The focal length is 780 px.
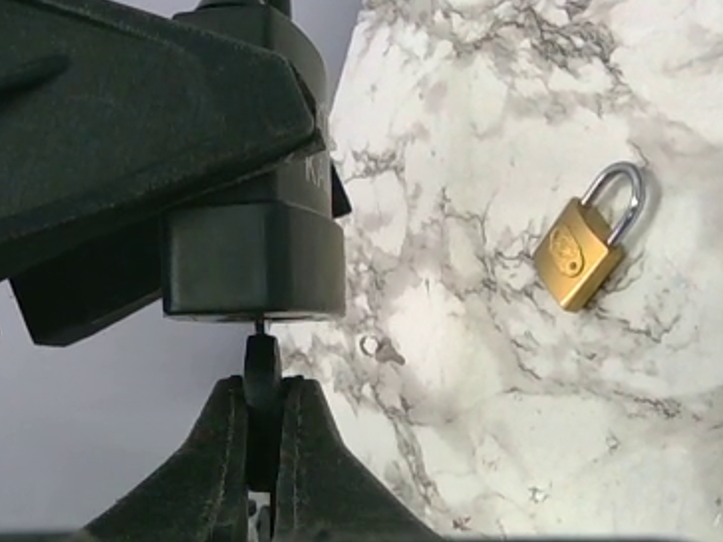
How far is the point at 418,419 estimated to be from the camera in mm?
416

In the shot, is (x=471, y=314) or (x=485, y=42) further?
(x=485, y=42)

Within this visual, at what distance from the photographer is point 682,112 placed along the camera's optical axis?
0.291 metres

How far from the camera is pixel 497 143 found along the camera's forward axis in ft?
1.334

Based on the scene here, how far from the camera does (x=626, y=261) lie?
0.300 meters

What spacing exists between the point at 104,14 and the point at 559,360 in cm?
25.3

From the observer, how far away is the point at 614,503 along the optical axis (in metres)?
0.277

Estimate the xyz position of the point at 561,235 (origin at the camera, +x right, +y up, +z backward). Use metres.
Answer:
(0.080, 0.014, -0.319)

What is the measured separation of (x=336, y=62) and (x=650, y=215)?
0.473 metres

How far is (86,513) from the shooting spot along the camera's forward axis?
2.415 ft

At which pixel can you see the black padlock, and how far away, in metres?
[257,263], 0.114 metres

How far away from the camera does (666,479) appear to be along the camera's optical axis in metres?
0.259

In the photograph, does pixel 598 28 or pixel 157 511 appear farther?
pixel 598 28

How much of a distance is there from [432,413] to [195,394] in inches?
15.72

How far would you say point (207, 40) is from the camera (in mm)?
111

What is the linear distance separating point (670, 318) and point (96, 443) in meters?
0.595

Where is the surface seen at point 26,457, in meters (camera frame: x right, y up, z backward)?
(-0.314, -0.175, -0.704)

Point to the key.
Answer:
[259, 354]
